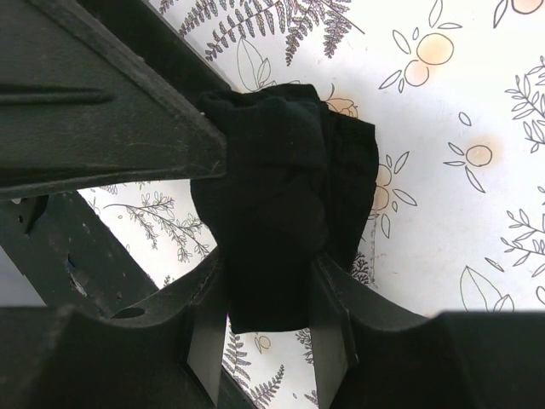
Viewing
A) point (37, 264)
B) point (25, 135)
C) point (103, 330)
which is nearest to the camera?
point (103, 330)

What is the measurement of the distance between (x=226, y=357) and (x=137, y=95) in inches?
6.65

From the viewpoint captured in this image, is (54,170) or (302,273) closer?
(54,170)

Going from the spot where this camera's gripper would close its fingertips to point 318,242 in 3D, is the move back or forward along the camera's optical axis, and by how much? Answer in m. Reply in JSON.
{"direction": "back", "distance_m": 0.024}

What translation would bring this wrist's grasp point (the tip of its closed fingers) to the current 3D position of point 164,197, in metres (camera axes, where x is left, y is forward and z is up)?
(0.063, 0.051, 0.026)

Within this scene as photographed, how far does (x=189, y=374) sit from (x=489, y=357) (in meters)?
0.06

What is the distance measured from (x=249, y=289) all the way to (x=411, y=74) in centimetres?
10.5

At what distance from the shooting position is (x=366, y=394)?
61 mm

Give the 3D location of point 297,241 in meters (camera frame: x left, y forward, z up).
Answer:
(-0.009, 0.122, -0.012)

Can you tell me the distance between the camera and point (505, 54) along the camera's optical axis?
0.12m

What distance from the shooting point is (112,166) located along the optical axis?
0.09 metres

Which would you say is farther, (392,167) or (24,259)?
(24,259)

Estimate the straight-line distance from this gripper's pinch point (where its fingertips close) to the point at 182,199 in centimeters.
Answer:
7.2

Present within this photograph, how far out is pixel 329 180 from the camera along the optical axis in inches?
5.38

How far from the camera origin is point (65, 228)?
0.26 meters

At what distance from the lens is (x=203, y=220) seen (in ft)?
0.39

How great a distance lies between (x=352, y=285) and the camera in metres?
0.10

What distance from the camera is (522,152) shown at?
0.387 feet

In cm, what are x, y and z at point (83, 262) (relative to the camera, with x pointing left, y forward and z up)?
(14.4, 25.4, -4.2)

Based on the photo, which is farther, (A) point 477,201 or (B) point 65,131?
(A) point 477,201

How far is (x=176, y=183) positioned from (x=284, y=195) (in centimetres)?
9.9

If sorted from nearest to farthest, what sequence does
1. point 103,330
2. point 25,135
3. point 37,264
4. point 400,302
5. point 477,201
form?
point 103,330
point 25,135
point 477,201
point 400,302
point 37,264

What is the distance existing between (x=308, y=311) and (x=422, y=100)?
9.4 centimetres

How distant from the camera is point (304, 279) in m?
0.13

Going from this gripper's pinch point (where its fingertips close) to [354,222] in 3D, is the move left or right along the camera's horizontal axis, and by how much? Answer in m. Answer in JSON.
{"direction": "right", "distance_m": 0.036}

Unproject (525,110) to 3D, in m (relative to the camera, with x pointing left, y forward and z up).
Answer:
(-0.088, 0.115, 0.034)

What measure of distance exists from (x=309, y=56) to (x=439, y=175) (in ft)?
0.24
